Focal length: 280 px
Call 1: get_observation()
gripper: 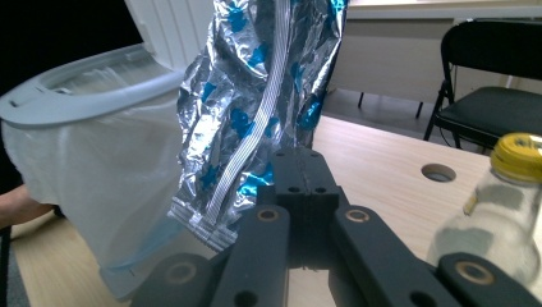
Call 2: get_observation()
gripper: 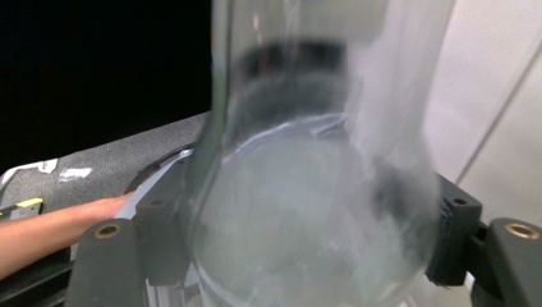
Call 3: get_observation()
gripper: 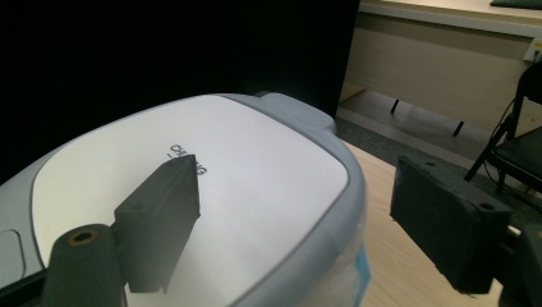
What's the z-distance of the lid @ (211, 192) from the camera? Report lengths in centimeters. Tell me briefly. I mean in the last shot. The depth of the lid @ (211, 192) is 15 cm.
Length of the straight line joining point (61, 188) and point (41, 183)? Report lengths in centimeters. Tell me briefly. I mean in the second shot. Measured point to point, point (61, 188) and point (41, 183) are 13 cm apart.
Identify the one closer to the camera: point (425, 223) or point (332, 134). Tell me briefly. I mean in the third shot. Between point (425, 223) and point (332, 134), the one more in the foreground is point (425, 223).
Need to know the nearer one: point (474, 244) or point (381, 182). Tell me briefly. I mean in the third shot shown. Between point (474, 244) and point (381, 182), the one that comes first in depth is point (474, 244).
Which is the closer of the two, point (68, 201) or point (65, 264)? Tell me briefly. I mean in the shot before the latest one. Depth-wise, of point (68, 201) and point (65, 264), the nearer is point (65, 264).
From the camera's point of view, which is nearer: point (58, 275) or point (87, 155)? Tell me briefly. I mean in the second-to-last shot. Between point (58, 275) and point (87, 155), the one that comes first in depth is point (58, 275).
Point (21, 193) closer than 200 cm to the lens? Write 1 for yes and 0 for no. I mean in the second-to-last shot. 1
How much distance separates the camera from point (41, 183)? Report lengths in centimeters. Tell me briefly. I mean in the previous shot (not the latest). The z-distance from the camera to point (41, 183) is 139 cm.
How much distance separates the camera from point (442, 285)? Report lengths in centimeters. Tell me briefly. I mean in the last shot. The distance from the camera to point (442, 285) is 36 cm.
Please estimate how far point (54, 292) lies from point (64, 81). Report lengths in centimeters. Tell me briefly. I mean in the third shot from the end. The straight-line distance between point (54, 292) and point (64, 81) is 27 cm.
